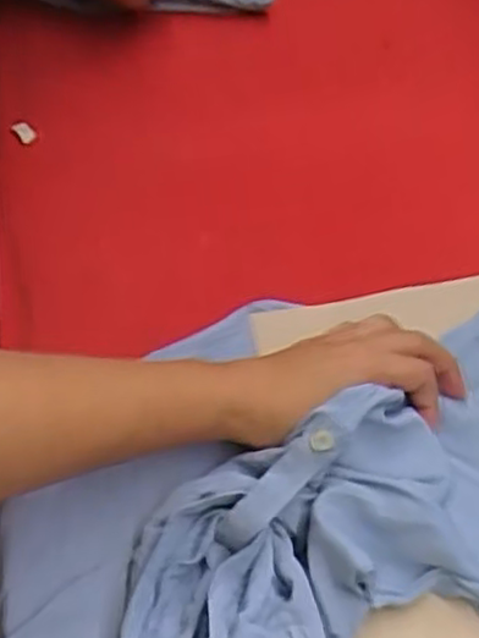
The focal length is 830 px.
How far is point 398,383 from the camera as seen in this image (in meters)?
0.446

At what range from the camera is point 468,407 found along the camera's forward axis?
483 mm

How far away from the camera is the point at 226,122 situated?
1.975ft

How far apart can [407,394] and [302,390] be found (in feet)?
0.220

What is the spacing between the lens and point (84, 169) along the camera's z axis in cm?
63.3

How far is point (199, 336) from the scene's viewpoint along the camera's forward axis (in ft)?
1.720

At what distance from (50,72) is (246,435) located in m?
0.336

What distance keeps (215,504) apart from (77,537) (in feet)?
0.262

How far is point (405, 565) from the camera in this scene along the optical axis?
41.3cm

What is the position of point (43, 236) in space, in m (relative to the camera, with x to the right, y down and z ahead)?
(-0.150, -0.064, 0.666)

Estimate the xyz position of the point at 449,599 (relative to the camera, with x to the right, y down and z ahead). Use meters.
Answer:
(0.107, 0.143, 0.410)

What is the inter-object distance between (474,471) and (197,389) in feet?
0.537

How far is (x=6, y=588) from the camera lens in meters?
0.432

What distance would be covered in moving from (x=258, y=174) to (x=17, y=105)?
0.585 ft

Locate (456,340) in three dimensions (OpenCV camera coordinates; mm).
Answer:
(136, 13, 507)

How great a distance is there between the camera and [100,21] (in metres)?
0.712

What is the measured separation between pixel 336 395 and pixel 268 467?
0.167ft

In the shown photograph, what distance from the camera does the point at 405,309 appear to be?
0.528 metres
